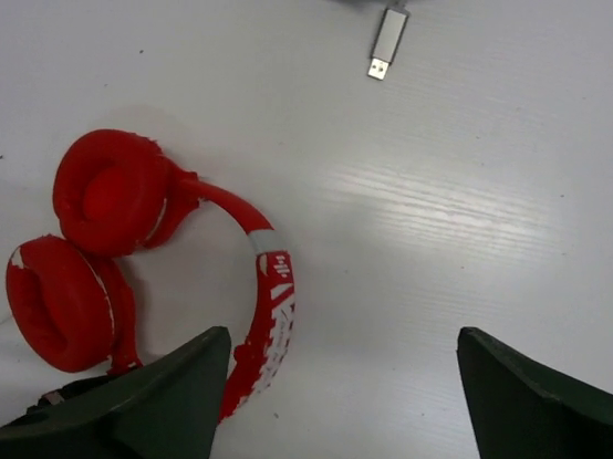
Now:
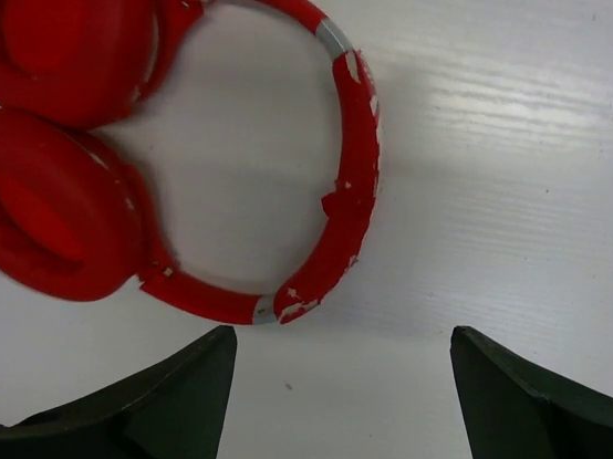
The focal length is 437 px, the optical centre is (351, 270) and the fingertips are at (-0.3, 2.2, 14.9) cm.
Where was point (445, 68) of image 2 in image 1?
[391, 190]
